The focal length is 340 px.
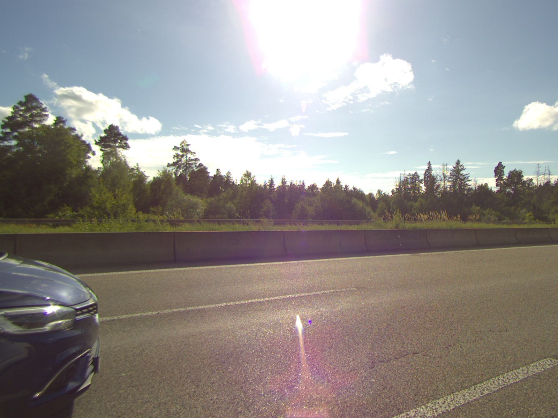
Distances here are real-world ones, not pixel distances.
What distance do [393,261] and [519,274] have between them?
3.15m

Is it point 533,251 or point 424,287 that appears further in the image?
point 533,251

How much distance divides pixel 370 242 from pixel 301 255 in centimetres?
375

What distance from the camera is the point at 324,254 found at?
11.2 m

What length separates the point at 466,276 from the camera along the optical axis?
7.70 m

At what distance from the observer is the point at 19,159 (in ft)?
160

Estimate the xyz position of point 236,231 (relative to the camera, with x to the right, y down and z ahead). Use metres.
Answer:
(-1.32, 0.66, 10.88)

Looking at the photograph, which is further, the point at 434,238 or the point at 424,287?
the point at 434,238

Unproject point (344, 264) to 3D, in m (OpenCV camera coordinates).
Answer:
(1.77, 1.45, 9.12)

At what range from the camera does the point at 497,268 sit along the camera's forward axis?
28.8ft

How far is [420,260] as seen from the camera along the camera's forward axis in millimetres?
10220

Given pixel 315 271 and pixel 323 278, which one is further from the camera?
pixel 315 271

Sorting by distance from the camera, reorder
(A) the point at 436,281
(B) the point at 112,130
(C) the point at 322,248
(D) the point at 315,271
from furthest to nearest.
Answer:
(B) the point at 112,130 → (C) the point at 322,248 → (D) the point at 315,271 → (A) the point at 436,281

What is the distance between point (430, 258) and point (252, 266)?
576 centimetres

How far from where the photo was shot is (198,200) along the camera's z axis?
183 ft

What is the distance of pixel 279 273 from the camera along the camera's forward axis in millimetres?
7968

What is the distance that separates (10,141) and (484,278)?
66.5 m

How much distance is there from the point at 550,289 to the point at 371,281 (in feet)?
11.3

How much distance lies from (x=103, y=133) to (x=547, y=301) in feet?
259

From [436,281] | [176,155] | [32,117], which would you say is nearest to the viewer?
[436,281]

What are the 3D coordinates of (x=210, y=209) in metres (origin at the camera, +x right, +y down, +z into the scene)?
(-11.64, 0.18, 59.99)

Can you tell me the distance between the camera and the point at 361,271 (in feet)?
26.8

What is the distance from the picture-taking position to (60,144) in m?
52.7
